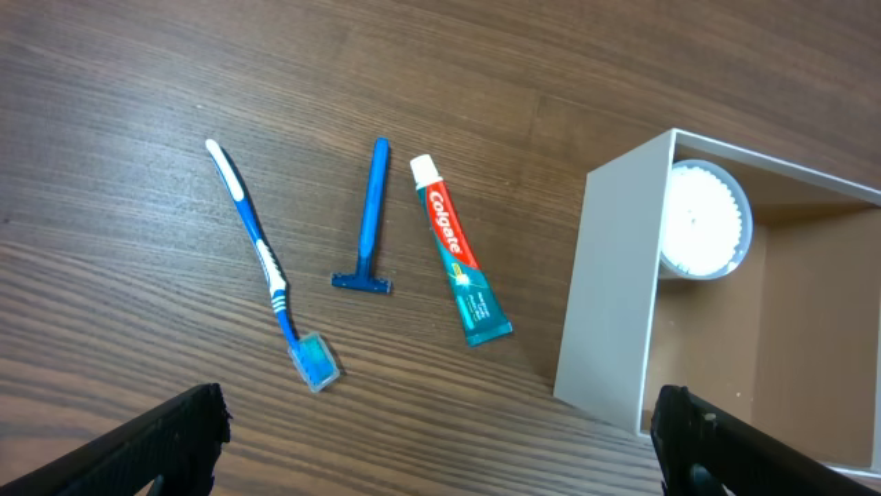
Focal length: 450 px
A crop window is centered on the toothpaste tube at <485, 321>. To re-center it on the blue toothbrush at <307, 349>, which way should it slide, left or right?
left
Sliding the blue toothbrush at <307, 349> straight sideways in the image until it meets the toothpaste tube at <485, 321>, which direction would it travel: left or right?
right
